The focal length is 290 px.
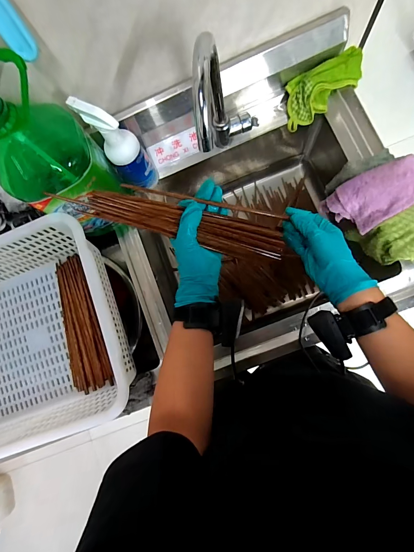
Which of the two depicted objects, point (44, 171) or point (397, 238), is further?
point (397, 238)

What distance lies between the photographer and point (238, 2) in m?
0.490

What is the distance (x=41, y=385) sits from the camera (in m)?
0.634

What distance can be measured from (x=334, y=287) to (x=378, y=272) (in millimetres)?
355

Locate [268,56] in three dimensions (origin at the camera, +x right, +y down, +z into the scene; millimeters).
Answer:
(127, -456, 595)

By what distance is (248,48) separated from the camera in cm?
57.7

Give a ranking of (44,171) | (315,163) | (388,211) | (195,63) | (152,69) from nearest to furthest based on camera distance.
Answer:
(195,63)
(44,171)
(152,69)
(388,211)
(315,163)

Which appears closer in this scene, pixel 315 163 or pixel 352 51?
pixel 352 51

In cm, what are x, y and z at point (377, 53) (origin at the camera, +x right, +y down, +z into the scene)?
(92.8, -121.1, 155.8)

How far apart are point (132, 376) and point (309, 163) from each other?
0.756 m

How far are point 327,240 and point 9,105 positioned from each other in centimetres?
47.7

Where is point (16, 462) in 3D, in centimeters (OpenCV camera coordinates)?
(-89.8, 87.9, 135.1)

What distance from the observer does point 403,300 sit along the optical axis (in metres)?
0.585

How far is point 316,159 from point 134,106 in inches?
19.78

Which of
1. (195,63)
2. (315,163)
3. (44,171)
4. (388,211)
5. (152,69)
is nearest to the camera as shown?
(195,63)

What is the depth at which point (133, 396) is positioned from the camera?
1.969ft

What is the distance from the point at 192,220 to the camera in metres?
0.394

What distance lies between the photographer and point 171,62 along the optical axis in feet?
1.743

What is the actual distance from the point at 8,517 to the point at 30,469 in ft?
0.654

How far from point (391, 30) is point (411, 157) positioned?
1.457 m

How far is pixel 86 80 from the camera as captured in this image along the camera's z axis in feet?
1.720

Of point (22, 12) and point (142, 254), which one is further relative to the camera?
point (142, 254)

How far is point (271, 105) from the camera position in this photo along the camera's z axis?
67.2 centimetres
